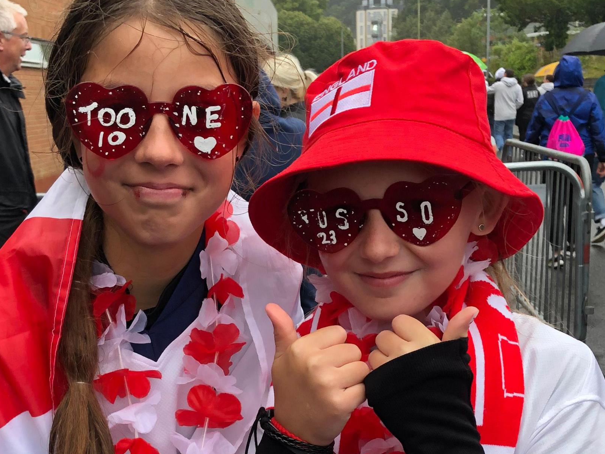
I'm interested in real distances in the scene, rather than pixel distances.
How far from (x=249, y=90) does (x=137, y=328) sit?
612 millimetres

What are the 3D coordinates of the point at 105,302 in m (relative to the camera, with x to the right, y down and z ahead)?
(-0.42, 0.16, 1.49)

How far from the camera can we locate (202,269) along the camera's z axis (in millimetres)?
1617

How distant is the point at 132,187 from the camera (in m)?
1.41

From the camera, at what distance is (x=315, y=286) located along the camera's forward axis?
1.53 m

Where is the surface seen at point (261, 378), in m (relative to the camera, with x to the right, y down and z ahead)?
(-0.09, 0.34, 1.57)

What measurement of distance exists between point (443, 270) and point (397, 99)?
13.1 inches

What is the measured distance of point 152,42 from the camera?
54.9 inches

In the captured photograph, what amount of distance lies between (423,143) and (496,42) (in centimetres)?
6187

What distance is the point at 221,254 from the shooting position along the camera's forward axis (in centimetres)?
164

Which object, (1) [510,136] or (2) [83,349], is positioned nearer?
(2) [83,349]

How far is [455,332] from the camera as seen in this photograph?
115cm

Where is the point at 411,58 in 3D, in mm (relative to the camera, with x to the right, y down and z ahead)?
(206, -318, 1346)

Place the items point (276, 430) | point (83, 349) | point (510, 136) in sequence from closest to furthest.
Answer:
point (276, 430) < point (83, 349) < point (510, 136)

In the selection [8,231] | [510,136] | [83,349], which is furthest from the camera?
[510,136]

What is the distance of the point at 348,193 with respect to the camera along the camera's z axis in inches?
52.4

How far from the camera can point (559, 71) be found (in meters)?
7.70

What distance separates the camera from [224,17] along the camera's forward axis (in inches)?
61.4

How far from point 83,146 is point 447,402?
86 centimetres

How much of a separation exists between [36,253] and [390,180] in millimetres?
732

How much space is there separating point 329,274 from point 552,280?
3650 millimetres

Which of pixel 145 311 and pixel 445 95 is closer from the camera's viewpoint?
pixel 445 95
